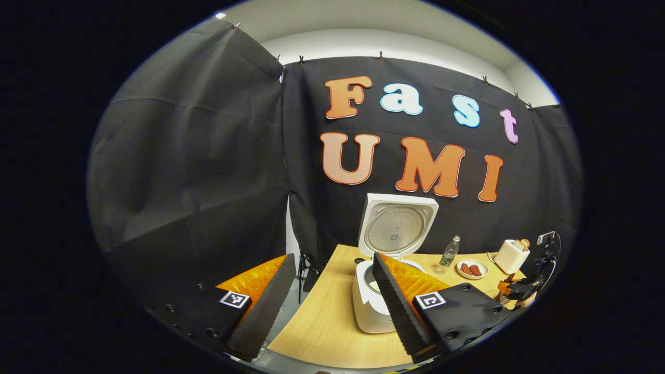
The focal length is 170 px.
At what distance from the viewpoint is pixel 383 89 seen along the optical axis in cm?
74.0

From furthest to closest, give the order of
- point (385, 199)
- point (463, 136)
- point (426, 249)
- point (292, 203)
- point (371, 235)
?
point (292, 203)
point (426, 249)
point (463, 136)
point (371, 235)
point (385, 199)

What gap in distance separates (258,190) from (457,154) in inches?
41.12

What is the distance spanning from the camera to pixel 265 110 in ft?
2.510

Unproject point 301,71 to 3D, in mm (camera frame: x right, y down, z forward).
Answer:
(-218, -931, 859)

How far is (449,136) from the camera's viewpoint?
0.684 metres

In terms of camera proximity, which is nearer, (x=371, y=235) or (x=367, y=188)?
(x=371, y=235)

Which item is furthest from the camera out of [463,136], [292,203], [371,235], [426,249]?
[292,203]

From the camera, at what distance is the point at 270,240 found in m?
0.888

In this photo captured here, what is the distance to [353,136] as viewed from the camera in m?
0.842

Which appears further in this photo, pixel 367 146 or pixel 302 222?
pixel 302 222

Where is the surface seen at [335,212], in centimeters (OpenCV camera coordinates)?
(2.0, 16.0, 100.5)

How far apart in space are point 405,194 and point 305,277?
1.077m

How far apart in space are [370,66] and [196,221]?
1.231 metres

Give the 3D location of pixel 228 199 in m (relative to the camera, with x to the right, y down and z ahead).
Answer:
(-0.408, 0.043, 0.563)

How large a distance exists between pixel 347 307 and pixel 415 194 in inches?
26.61

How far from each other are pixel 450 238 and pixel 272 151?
117.7 cm

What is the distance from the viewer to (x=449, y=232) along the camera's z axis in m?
0.756

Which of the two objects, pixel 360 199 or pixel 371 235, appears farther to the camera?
pixel 360 199

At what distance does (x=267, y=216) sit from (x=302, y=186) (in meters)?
0.313

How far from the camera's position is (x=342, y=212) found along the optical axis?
982mm

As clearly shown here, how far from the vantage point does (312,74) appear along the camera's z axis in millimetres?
834

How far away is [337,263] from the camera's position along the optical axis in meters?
0.718
